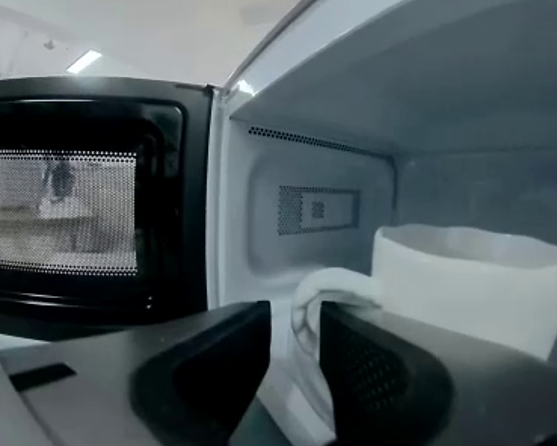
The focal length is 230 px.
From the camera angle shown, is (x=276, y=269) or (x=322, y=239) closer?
(x=276, y=269)

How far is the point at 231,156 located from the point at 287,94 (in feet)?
0.249

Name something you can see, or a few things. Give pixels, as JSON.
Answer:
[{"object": "white cup", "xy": [474, 288]}]

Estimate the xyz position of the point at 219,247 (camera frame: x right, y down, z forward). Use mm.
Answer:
(-52, 22, 199)

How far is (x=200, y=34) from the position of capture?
7.760ft

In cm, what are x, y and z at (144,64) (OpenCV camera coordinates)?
(-157.6, -174.7, 201.9)

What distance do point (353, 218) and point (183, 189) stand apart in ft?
0.772

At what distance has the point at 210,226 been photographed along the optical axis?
19.3 centimetres

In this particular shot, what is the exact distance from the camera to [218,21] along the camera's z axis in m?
2.461

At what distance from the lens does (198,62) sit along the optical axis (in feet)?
8.609

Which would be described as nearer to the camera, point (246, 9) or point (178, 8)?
point (178, 8)

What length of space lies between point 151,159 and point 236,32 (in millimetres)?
3968

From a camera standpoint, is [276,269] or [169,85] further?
[276,269]

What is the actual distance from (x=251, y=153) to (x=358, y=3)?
149mm

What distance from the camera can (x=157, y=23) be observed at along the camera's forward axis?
184.2cm

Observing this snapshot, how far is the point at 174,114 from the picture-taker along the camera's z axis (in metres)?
0.166

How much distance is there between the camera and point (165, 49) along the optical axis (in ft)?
6.947

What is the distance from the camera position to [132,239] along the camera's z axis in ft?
0.614
